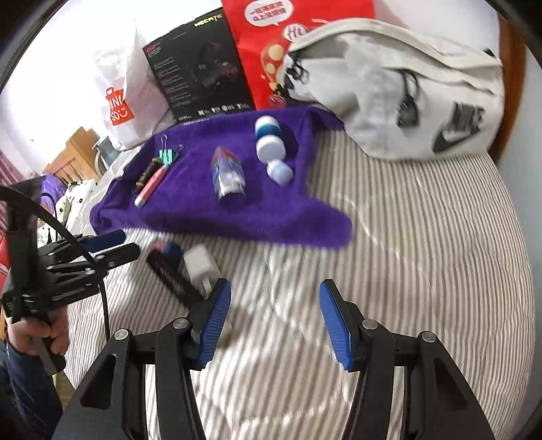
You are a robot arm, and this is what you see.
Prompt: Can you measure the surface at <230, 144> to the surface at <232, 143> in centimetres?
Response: 0.4 centimetres

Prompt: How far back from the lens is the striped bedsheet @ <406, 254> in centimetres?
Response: 16.9 centimetres

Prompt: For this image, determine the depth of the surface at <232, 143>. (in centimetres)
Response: 30.9 centimetres

